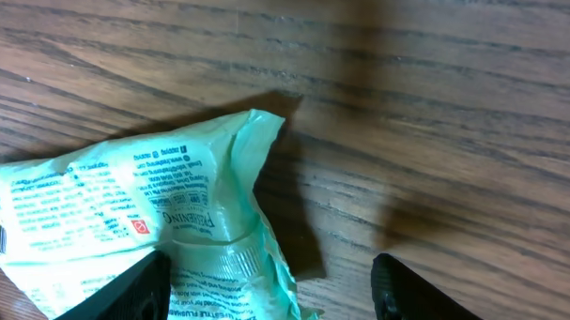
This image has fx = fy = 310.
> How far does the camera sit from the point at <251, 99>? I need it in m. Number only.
0.090
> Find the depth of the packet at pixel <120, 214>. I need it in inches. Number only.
3.8
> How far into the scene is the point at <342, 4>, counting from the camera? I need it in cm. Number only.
7.6
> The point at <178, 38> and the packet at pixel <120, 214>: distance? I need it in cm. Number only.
5.7
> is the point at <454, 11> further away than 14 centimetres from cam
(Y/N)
N.
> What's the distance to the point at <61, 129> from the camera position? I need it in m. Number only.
0.106
